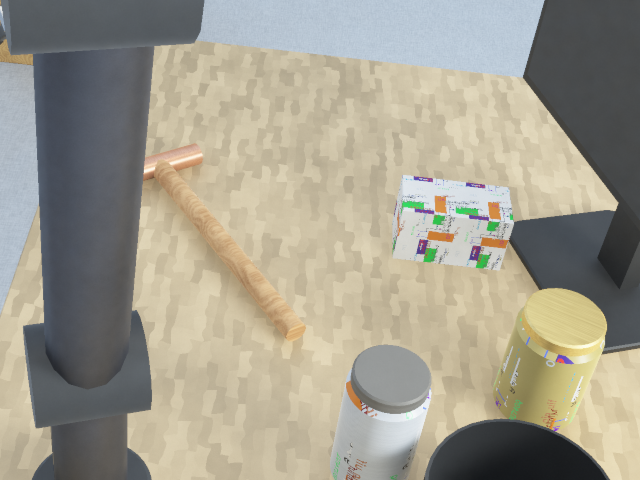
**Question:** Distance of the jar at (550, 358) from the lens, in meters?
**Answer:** 1.02 metres

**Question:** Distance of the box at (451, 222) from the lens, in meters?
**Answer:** 1.23 metres

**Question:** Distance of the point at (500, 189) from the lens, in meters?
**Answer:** 1.27 metres

